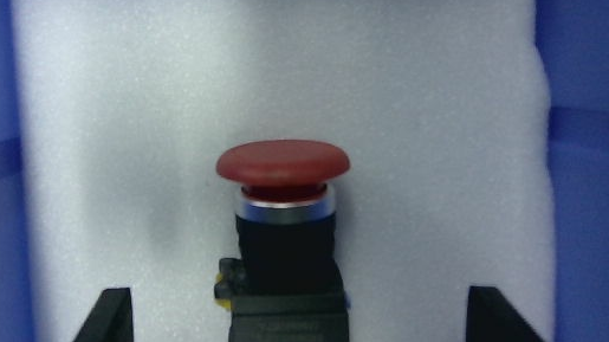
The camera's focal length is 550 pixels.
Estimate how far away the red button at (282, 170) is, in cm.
15.3
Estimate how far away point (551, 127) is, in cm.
17.5
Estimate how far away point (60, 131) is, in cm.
18.2
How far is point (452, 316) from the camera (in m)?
0.18
